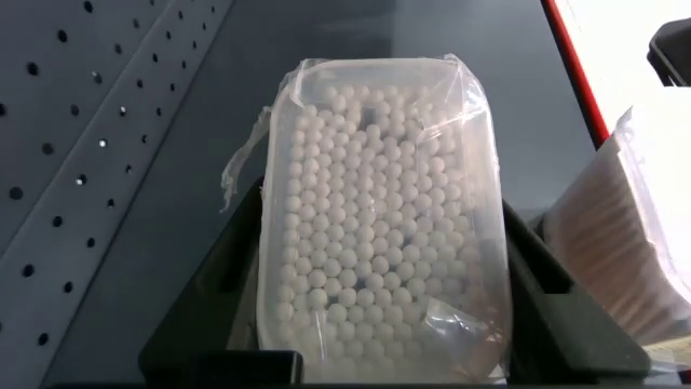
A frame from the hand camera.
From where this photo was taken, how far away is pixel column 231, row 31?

34.0 centimetres

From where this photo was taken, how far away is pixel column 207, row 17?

32.9 centimetres

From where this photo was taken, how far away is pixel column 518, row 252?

10.1 centimetres

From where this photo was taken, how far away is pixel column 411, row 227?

10.0 centimetres

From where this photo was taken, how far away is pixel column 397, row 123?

10.8 centimetres

